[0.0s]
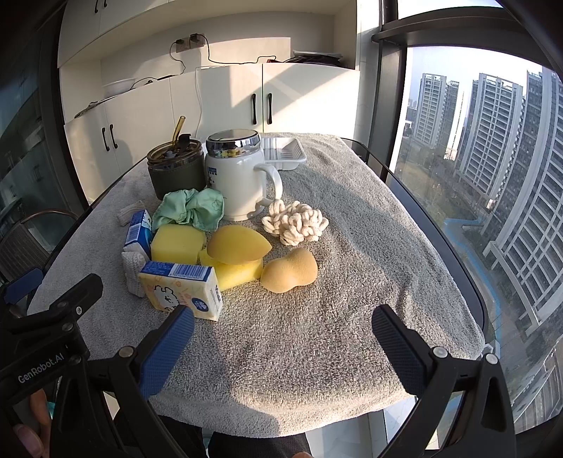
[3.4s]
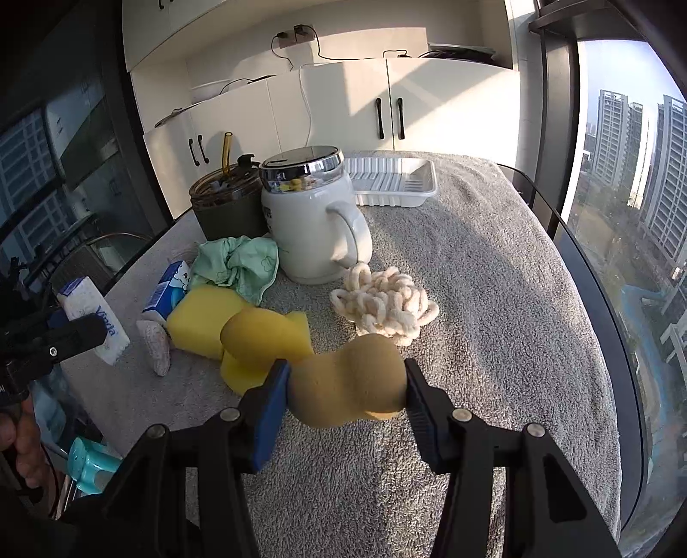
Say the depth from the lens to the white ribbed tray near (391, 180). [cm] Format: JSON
{"value_cm": 43.7}
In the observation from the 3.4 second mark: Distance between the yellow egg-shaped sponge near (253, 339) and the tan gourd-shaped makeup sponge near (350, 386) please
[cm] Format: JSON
{"value_cm": 7.4}
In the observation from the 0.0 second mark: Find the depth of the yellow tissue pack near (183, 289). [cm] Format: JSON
{"value_cm": 16.9}
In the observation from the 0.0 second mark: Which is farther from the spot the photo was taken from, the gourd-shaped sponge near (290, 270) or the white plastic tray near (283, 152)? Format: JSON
{"value": "white plastic tray"}
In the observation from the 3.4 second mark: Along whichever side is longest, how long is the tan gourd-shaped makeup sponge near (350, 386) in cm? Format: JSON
{"value_cm": 4.9}
